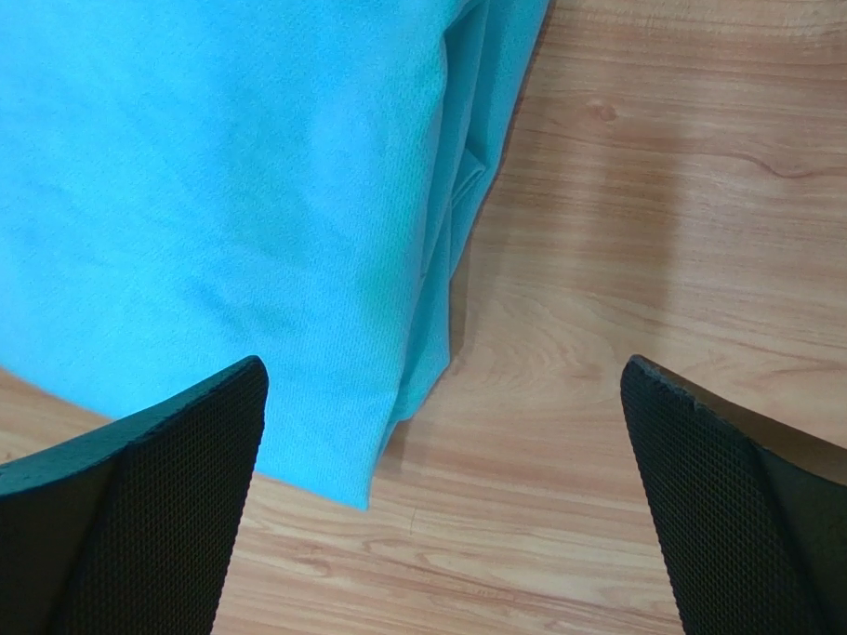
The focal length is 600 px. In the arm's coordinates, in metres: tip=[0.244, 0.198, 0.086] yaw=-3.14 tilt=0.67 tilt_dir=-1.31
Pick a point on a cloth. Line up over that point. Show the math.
Cloth: pixel (182, 145)
Going straight down, the gripper lands at: (488, 299)
Error right in the picture: about -0.094 m
Error up in the picture: about 0.055 m
Picture right, in the arm's axes = (cos(yaw), sin(yaw)) = (cos(-3.14), sin(-3.14)) = (-1.000, -0.002)
Picture up, in the arm's axes = (-sin(yaw), cos(yaw)) = (0.002, -1.000)
Move = error right * picture right + error up * picture up = -0.094 * (-1.000, -0.002) + 0.055 * (0.002, -1.000) = (0.094, -0.055) m
Goal = tip + move = (0.244, 0.198) + (0.094, -0.055) = (0.338, 0.143) m
Length of the move = sqrt(0.094^2 + (-0.055)^2) = 0.109 m
Already lined up (within 0.02 m)? 0.109 >= 0.02, so no
